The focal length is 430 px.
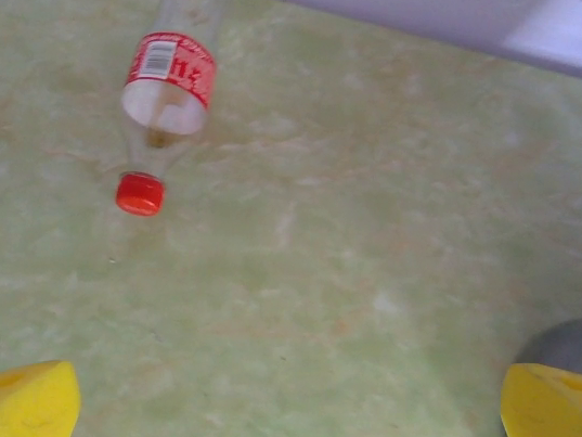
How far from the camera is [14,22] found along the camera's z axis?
34.6 centimetres

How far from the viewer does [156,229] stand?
1.024 ft

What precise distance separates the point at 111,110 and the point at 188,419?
24.0cm

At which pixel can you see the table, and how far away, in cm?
(370,268), 34.8 cm

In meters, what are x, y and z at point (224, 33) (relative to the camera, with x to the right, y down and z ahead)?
(-0.063, -0.175, 0.403)

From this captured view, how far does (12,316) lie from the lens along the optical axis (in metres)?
0.27

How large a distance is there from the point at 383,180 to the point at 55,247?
26.9cm

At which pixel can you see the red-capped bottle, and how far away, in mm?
(168, 73), 293 mm

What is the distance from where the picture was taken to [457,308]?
1.169ft

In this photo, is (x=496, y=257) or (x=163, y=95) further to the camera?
(x=496, y=257)

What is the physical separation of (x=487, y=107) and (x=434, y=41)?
0.10 metres

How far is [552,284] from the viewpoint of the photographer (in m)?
0.39

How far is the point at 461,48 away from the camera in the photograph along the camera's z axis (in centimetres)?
49.1

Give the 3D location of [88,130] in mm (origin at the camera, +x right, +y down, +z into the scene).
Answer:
(-158, -68, 327)

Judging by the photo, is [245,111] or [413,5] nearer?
[245,111]

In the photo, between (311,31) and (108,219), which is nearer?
(108,219)

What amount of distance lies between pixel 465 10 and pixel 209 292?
0.41m

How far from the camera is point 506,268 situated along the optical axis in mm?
387

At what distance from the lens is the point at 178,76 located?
0.969ft
